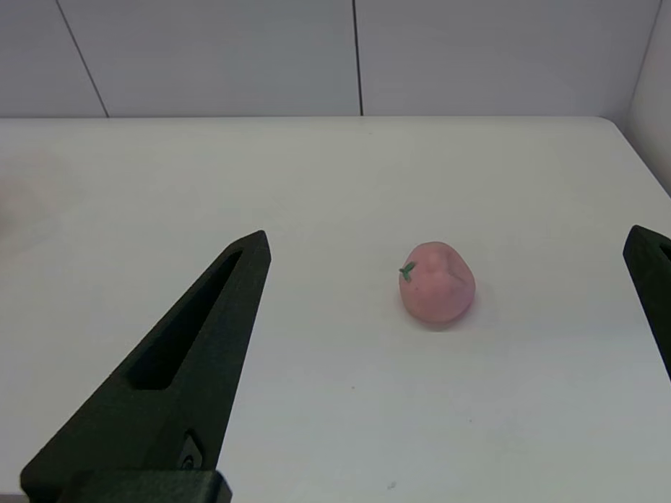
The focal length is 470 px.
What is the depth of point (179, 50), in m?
0.748
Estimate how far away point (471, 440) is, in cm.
37.6
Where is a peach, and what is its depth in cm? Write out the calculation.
Location: (435, 277)
Edge pixels: (407, 257), (464, 313)
Apparent span = √((464 − 407)² + (313 − 257)²) = 80 px
True span ≈ 7.7 cm
Distance = focal length × true span ÷ apparent span = 470 × 7.7 ÷ 80 = 45.2 cm
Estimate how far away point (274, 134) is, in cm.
77.1
